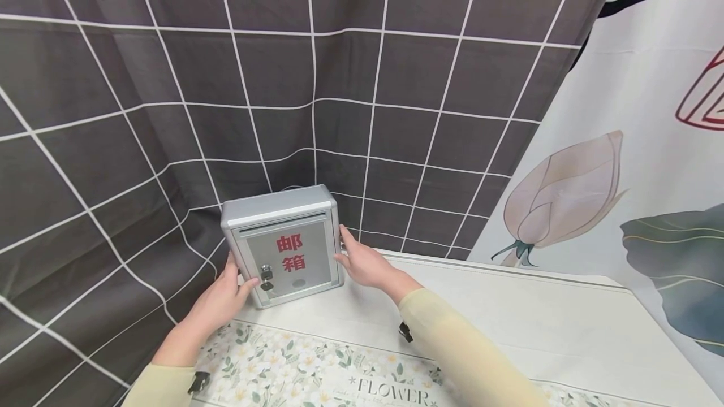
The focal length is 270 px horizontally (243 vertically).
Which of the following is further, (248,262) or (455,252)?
(455,252)

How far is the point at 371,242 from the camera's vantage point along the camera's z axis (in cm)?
76.6

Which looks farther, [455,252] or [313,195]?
[455,252]

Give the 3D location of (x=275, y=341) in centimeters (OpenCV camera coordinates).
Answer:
(-17.0, 31.6, 54.8)

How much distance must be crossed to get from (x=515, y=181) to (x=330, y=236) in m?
0.41

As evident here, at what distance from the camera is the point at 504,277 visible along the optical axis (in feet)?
2.26

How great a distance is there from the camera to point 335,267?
62.6 centimetres

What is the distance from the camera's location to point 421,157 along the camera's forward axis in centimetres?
56.6

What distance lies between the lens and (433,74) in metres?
0.46

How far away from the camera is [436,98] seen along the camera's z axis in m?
0.49

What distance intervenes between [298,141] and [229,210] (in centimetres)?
21.5

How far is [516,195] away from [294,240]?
494 mm

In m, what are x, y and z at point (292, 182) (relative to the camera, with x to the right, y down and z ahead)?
(-0.156, -0.056, 0.632)

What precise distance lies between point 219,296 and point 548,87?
68.8 centimetres

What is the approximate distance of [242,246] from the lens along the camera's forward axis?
19.51 inches

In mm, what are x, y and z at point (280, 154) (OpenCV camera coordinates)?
(-169, -117, 574)

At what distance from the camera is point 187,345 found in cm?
41.1

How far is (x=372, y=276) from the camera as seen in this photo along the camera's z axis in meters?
0.49

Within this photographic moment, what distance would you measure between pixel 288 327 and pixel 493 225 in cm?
53.9

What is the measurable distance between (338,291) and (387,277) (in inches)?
9.02

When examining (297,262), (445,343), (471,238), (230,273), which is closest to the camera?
(445,343)

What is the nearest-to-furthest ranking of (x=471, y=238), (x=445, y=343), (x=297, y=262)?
(x=445, y=343)
(x=297, y=262)
(x=471, y=238)

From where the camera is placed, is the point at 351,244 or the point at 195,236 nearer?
the point at 351,244
